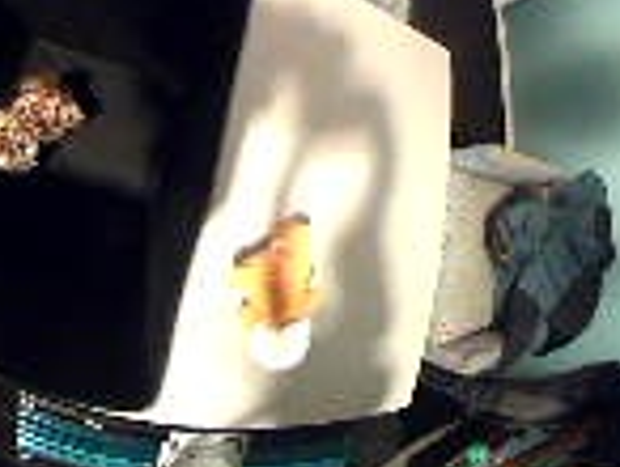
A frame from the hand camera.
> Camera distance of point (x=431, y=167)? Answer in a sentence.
The camera sees point (x=431, y=167) at a depth of 25.4in.
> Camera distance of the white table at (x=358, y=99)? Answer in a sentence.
The camera sees the white table at (x=358, y=99) at a depth of 21.4in.
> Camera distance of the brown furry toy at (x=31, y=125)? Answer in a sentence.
The camera sees the brown furry toy at (x=31, y=125) at a depth of 10.6in.
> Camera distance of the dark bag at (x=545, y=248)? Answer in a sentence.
The camera sees the dark bag at (x=545, y=248) at a depth of 49.7in.
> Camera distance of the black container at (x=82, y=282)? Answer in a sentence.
The camera sees the black container at (x=82, y=282) at a depth of 11.3in.
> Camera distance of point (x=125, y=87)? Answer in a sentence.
The camera sees point (x=125, y=87) at a depth of 14.0in.
